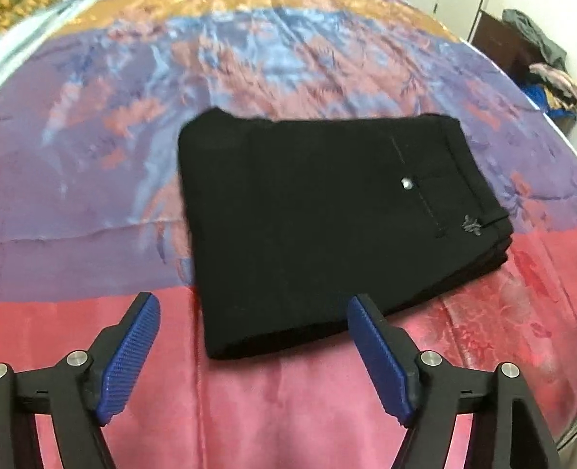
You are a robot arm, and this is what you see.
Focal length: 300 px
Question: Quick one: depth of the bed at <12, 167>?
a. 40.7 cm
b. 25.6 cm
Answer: b. 25.6 cm

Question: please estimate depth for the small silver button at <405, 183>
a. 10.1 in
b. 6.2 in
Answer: a. 10.1 in

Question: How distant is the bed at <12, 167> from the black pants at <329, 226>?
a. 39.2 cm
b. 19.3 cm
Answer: a. 39.2 cm

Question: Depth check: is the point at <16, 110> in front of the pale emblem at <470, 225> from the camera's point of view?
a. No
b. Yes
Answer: a. No

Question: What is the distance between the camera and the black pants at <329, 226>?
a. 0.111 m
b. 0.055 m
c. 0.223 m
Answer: c. 0.223 m

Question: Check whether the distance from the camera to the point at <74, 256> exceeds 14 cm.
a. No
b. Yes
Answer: b. Yes

